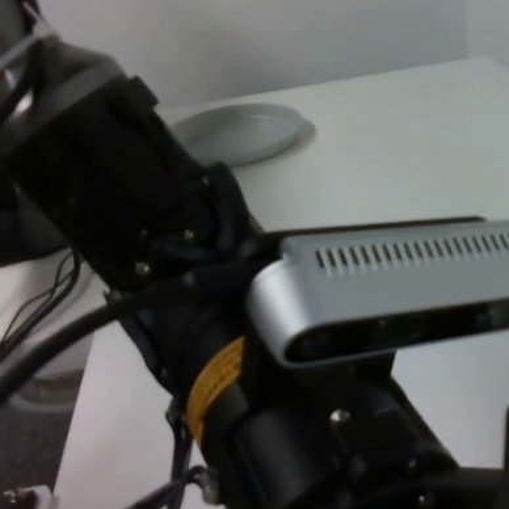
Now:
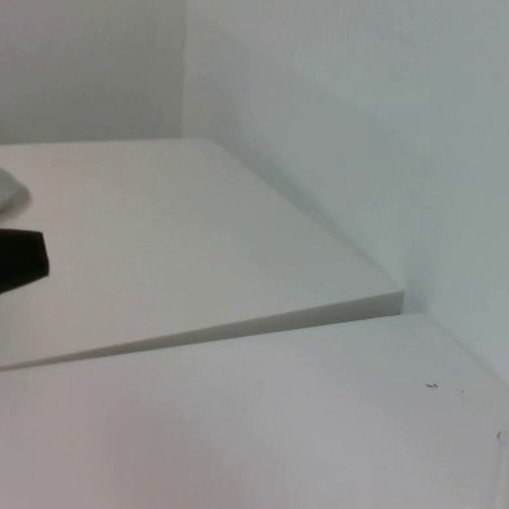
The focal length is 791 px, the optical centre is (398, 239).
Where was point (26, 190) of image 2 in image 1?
[312, 125]
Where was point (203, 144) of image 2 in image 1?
[480, 62]
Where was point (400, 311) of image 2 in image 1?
out of view
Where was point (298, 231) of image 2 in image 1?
out of view
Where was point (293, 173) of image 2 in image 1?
out of view
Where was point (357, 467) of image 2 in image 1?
out of view
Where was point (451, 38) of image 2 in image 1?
out of view
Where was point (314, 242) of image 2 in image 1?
out of view
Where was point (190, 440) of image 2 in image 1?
[444, 355]
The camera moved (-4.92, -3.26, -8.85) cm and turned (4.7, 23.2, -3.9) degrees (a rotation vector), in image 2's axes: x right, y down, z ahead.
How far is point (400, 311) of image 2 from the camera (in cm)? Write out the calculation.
In image 1: out of view, so can't triangulate
Depth ~ 103.5 cm
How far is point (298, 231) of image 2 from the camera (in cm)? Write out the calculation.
In image 1: out of view, so can't triangulate
Depth ~ 115.6 cm
